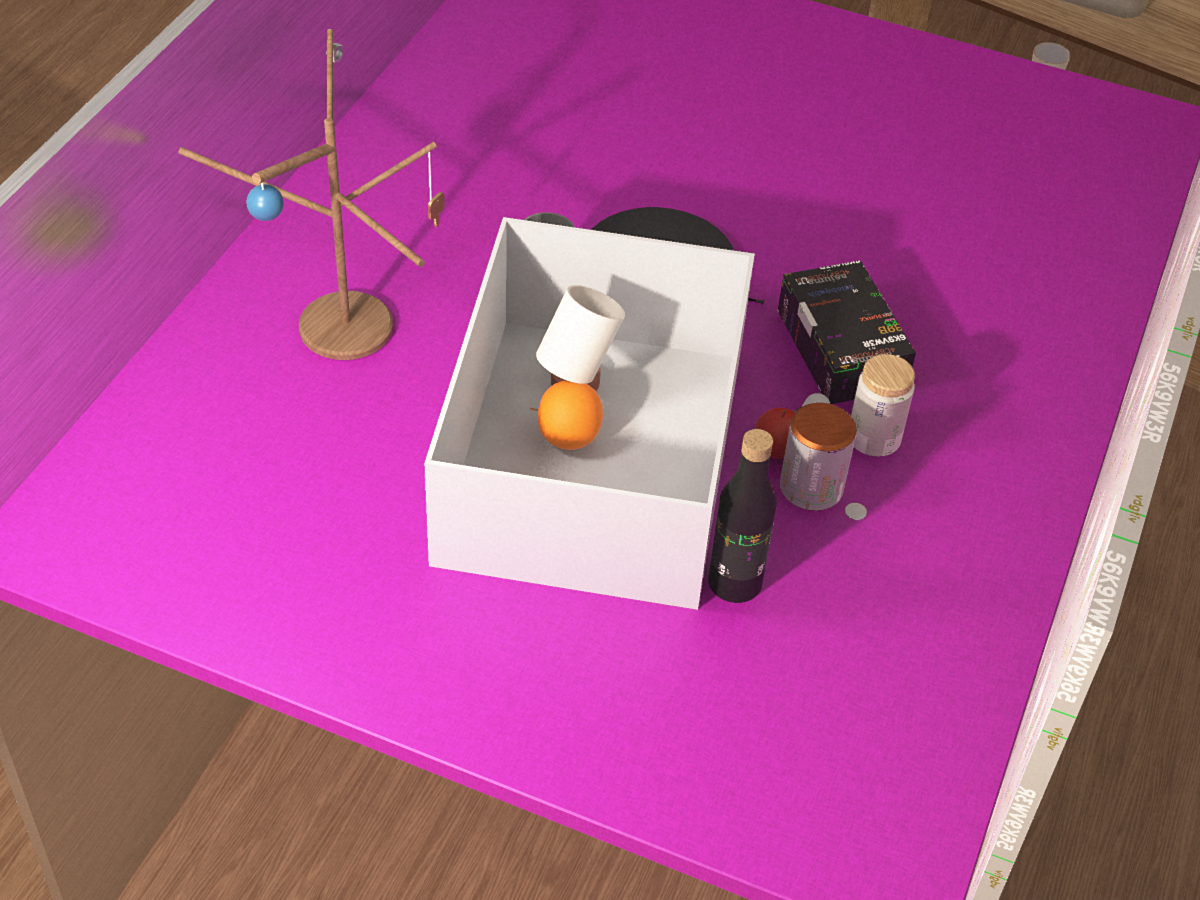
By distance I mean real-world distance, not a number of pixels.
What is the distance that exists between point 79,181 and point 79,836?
0.985 m

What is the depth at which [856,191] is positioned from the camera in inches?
96.20

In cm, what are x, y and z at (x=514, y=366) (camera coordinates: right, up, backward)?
(-10.5, 10.2, -218.2)

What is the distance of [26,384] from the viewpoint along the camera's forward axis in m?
1.968

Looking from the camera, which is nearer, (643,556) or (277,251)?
(643,556)

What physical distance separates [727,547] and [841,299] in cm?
45.0

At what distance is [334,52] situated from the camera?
2052 millimetres

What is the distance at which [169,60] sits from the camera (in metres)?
2.029

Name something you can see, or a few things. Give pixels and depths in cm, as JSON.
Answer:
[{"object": "can", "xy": [817, 456], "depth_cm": 197.8}, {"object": "bottle", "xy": [744, 524], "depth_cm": 185.7}]

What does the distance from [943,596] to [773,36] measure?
41.83 inches

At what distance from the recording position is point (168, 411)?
2110 millimetres

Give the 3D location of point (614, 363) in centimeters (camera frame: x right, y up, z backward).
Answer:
(1.8, 10.6, -219.3)

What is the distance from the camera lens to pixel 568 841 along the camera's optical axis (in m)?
2.740

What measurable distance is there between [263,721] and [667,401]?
1.063 metres

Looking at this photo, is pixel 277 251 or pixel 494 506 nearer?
pixel 494 506

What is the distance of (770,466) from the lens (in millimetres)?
2094

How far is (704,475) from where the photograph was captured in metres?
2.076

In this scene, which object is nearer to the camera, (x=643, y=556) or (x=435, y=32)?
(x=643, y=556)
